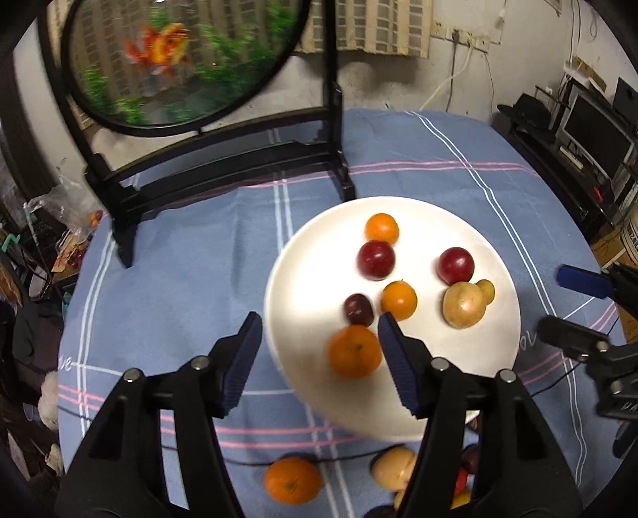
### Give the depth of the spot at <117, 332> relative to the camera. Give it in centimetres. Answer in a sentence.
Relative to the camera, the spot at <117, 332> sits at a depth of 21.4 cm.

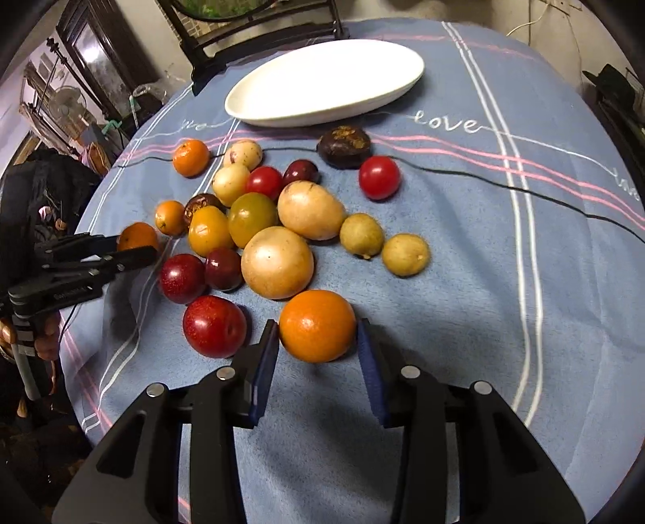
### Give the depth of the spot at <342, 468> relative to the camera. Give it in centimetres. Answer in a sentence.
Relative to the camera, the spot at <342, 468> sits at a depth of 10.5 cm.

